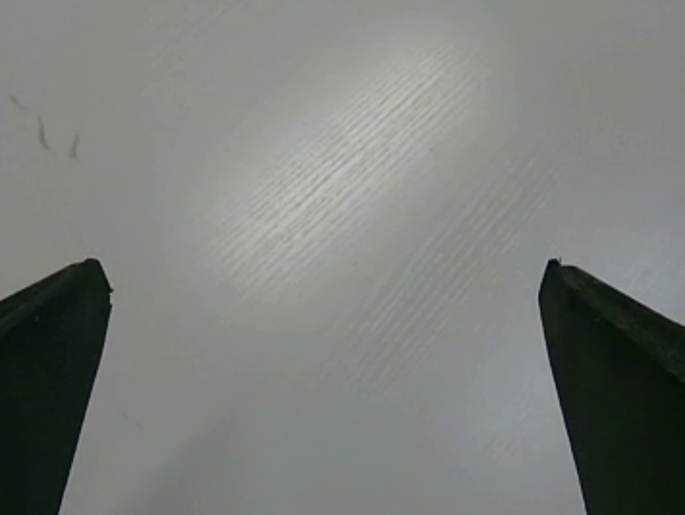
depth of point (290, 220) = 0.413 metres
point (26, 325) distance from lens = 0.117 metres
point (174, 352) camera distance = 0.391 metres
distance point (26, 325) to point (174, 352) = 0.279 metres
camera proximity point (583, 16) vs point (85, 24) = Point (85, 24)
